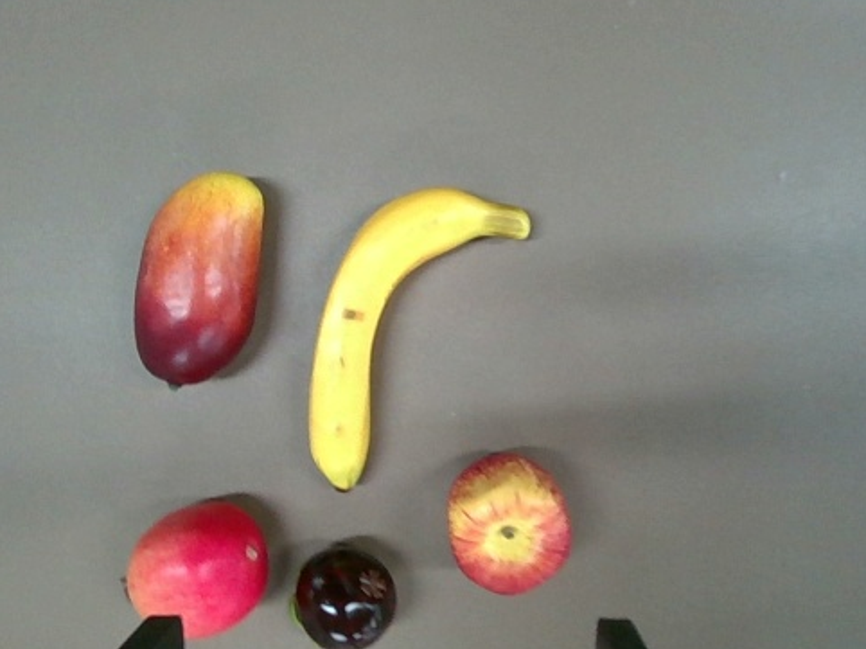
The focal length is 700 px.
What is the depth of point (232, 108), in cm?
40.5
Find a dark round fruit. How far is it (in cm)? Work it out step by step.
Location: (345, 590)
Endpoints: (308, 561), (380, 634)
Size in pixels = √((380 - 308)² + (634 - 561)²) = 103 px
Actual size ≈ 5.8 cm
Depth = focal length × actual size / size in pixels = 700 × 5.8 / 103 = 39.4 cm
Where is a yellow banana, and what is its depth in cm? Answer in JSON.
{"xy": [430, 222], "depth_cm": 37.3}
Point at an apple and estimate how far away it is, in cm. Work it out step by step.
Location: (509, 525)
Endpoints: (494, 453), (522, 592)
Size in pixels = √((522 - 494)² + (592 - 453)²) = 142 px
Actual size ≈ 7.7 cm
Depth = focal length × actual size / size in pixels = 700 × 7.7 / 142 = 38.0 cm
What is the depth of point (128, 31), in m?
0.402
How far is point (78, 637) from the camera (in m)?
0.458
